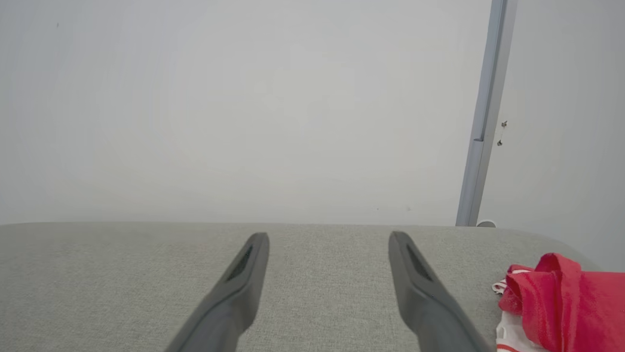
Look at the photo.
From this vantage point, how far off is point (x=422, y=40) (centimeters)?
50.4 cm.
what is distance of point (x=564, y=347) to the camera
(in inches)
7.7 in.
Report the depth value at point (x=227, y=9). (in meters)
0.512 m.
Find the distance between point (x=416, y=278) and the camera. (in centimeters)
7.7 cm.
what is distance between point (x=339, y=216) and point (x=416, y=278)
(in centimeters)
56.1 cm.
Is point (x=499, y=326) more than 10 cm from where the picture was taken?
Yes.
